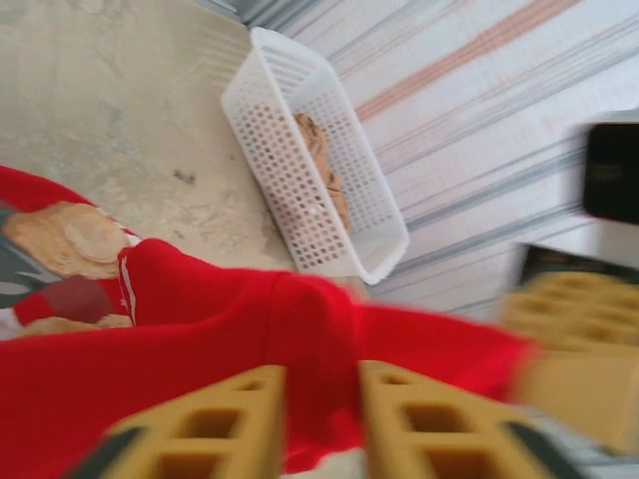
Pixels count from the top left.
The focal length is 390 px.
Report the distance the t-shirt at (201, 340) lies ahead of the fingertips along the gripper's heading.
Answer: approximately 3.1 cm
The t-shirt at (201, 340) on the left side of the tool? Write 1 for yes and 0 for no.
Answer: 1
